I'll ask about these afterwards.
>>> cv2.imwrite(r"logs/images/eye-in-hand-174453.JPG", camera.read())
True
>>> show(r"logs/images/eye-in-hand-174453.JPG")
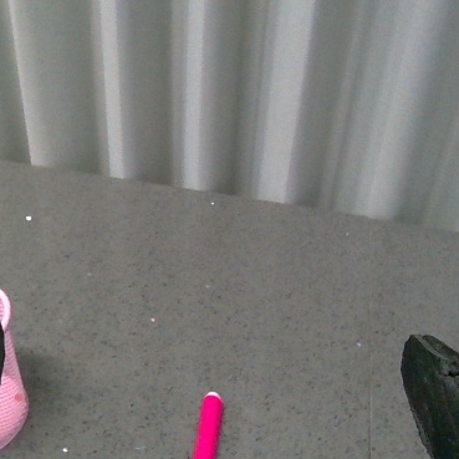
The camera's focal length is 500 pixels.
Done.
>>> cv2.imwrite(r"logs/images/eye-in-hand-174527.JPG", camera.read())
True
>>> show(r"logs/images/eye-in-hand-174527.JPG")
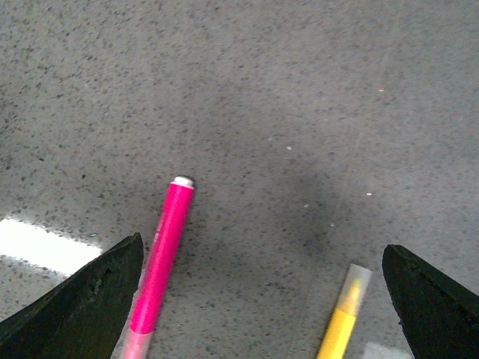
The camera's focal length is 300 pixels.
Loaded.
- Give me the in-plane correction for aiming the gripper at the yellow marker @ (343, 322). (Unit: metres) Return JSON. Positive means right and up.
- {"right_m": 0.065, "up_m": -0.120}
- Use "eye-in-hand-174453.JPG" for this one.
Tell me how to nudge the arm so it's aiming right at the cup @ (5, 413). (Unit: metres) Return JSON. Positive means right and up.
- {"right_m": -0.121, "up_m": -0.218}
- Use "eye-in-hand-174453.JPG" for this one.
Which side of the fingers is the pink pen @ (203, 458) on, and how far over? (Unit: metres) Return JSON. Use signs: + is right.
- {"right_m": 0.019}
